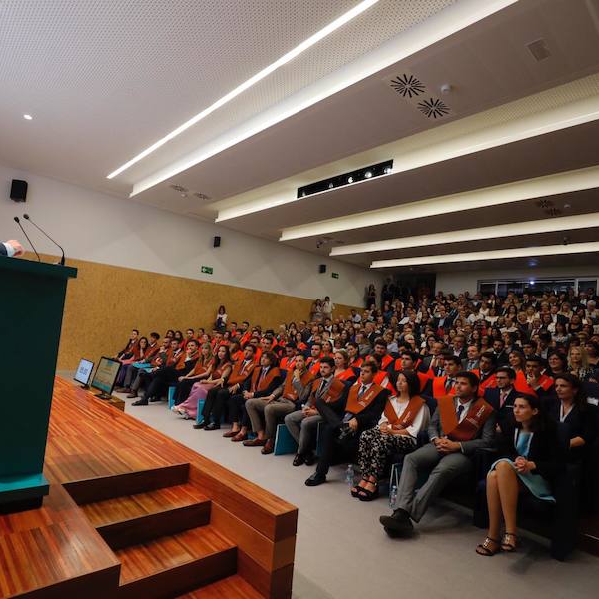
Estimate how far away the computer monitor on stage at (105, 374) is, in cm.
379.9
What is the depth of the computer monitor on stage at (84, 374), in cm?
419.5
